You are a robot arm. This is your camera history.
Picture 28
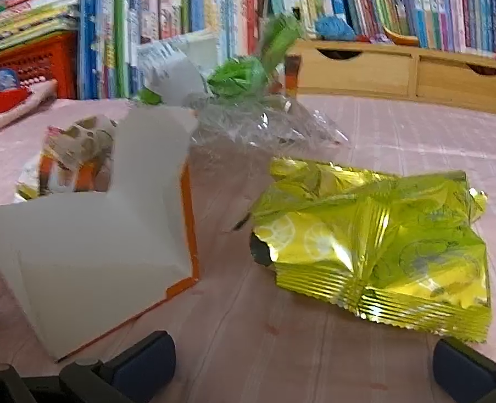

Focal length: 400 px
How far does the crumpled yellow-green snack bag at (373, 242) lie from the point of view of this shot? around 15.2 cm
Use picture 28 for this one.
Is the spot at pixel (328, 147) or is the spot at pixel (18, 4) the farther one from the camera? the spot at pixel (18, 4)
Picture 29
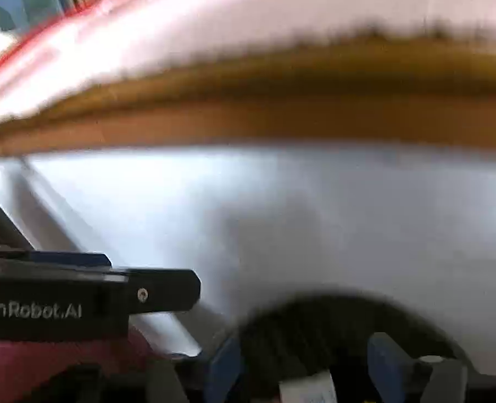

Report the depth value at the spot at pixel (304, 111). around 21.6 cm
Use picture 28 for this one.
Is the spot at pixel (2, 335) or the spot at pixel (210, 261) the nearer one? the spot at pixel (2, 335)
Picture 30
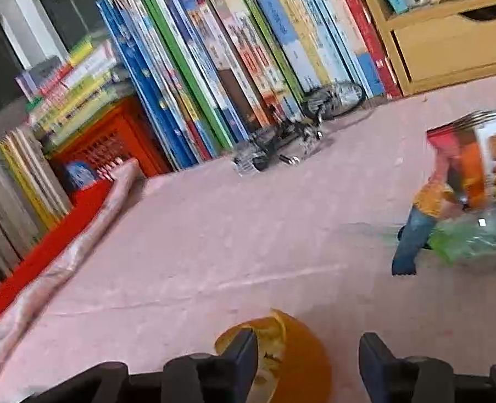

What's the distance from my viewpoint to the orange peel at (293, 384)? around 15.2 cm
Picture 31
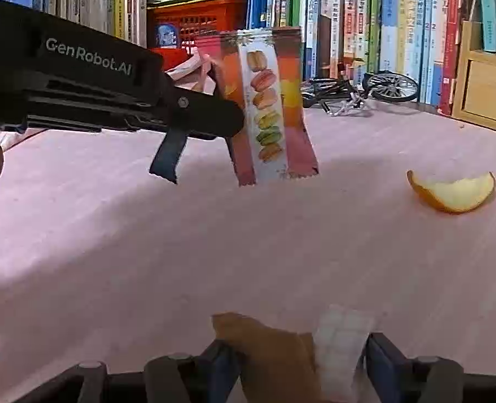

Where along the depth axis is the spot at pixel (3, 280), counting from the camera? around 23.3 cm
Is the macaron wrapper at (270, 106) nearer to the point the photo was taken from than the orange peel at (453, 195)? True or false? true
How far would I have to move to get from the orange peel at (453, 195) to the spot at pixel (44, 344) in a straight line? around 27.6 cm
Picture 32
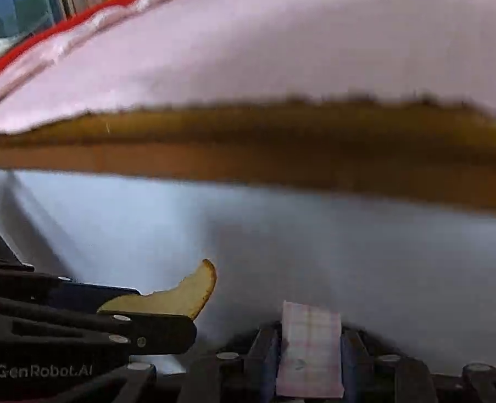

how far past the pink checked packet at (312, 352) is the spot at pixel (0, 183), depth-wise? around 44.4 cm
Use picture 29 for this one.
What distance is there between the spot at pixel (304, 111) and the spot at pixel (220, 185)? around 14.1 cm
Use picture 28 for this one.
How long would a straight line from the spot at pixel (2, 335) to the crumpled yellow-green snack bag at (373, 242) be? around 17.8 cm
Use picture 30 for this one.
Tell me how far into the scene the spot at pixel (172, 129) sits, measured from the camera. around 60.8 cm
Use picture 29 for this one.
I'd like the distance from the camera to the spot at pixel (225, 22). around 24.1 cm
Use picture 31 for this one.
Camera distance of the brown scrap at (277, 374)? around 11.9 cm
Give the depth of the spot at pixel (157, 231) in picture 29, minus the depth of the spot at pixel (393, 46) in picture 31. -9.4 cm
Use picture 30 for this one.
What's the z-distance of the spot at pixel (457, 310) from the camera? around 16.6 cm
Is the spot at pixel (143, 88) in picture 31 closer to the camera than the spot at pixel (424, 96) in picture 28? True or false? true
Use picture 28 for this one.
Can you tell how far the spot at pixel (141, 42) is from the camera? around 71.3 cm
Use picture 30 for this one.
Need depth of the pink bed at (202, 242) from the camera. around 36.6 cm
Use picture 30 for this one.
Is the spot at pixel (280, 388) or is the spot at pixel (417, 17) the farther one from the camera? the spot at pixel (417, 17)
